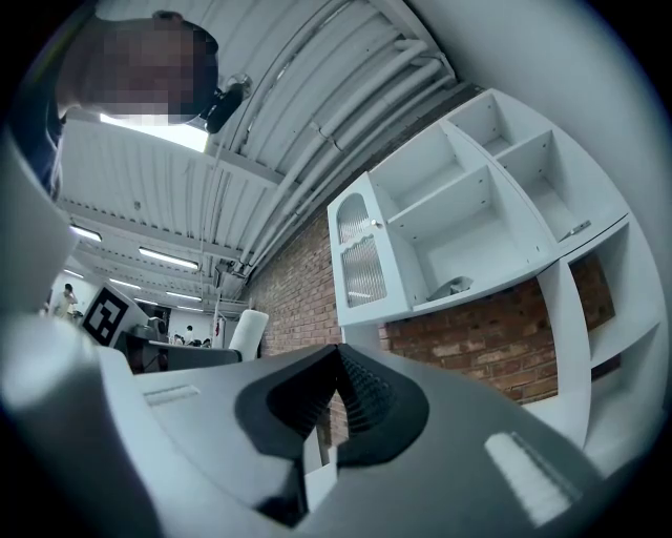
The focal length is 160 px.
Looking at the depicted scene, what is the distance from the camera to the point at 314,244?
4.931 ft

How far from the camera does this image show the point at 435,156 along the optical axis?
1.891 feet

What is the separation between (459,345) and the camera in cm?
50.4

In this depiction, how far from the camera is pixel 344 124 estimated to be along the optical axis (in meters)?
1.00

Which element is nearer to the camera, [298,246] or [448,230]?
[448,230]

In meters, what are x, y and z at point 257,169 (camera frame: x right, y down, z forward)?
(-0.816, -0.965, 1.367)

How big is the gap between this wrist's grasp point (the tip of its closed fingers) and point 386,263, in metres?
0.43

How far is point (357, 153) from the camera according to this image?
1143 mm

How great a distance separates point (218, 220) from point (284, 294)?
5.083 feet

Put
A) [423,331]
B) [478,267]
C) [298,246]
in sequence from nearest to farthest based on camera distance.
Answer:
[478,267], [423,331], [298,246]

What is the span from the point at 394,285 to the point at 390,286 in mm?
14

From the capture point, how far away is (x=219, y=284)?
3.26m

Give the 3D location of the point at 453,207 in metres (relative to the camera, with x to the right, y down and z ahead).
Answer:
(0.411, -0.206, 0.479)

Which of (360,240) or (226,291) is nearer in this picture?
(360,240)

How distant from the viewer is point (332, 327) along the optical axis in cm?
107.3

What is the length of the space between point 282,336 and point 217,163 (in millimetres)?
1868

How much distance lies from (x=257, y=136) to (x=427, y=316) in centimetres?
192.8

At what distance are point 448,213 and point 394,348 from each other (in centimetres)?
65.3

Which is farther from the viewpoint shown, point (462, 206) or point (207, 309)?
point (207, 309)

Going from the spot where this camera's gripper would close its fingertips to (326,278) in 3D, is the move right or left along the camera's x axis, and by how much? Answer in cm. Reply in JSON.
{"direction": "left", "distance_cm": 9.1}

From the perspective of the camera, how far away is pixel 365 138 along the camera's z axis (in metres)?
1.03

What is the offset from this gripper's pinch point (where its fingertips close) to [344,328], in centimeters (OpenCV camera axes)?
(3.3, 19.7, 49.3)

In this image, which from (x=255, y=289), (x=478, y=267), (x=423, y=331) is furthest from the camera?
(x=255, y=289)

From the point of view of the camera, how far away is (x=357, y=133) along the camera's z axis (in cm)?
95.9

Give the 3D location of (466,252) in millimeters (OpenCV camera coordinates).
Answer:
(493, -47, 511)

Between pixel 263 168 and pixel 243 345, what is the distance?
5.897 ft

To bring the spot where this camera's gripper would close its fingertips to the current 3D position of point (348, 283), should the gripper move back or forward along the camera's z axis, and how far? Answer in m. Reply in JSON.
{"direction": "forward", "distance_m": 0.524}
